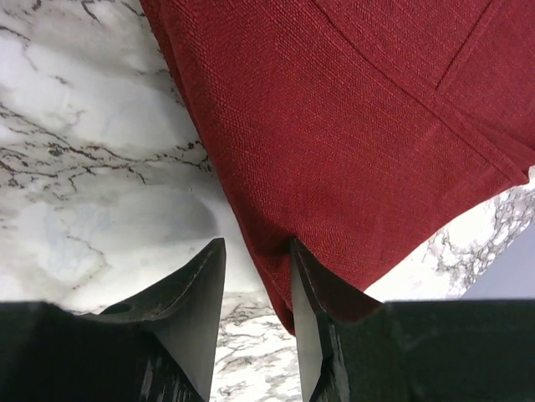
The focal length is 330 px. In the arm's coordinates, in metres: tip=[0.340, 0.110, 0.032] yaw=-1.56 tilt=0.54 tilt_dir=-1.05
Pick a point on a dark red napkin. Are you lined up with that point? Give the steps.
Dark red napkin: at (357, 121)
Going straight down, the gripper lands at: (256, 246)
Gap right in the picture ≈ 0.057 m
Gap up in the picture ≈ 0.044 m
Picture right, in the arm's axes = (cos(yaw), sin(yaw)) = (cos(-1.56), sin(-1.56)) = (0.011, -1.000)
Picture up, in the arm's axes = (-sin(yaw), cos(yaw)) = (1.000, 0.011)
Move = gap right × picture right + gap up × picture up = 0.057 × (0.011, -1.000) + 0.044 × (1.000, 0.011) = (0.045, -0.057) m
Target = tip + move = (0.340, 0.110) + (0.045, -0.057) = (0.385, 0.053) m
Length of the move = √(0.045² + (-0.057)²) = 0.073 m
Lined up (within 0.02 m)? 0.073 ≥ 0.02, so no
